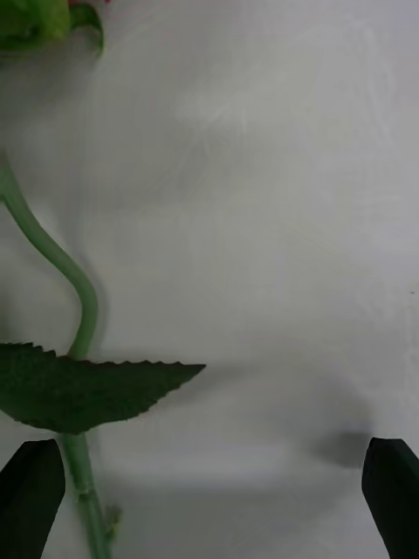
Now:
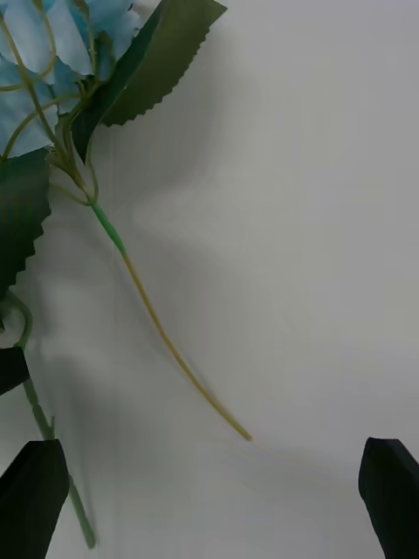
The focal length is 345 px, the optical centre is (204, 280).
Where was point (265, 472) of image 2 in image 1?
out of view
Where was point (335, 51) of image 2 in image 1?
out of view
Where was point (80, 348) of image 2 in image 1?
out of view
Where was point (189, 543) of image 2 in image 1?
out of view
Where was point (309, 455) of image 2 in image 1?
out of view
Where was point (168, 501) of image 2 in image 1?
out of view
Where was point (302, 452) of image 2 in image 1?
out of view
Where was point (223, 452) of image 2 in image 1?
out of view
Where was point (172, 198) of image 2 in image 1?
out of view
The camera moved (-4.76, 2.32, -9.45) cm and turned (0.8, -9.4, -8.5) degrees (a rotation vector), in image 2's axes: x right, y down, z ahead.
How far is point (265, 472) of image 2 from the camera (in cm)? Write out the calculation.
In image 1: out of view, so can't triangulate
Estimated depth ≈ 22.1 cm
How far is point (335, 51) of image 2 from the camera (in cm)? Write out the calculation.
In image 1: out of view, so can't triangulate
Estimated depth ≈ 17.2 cm
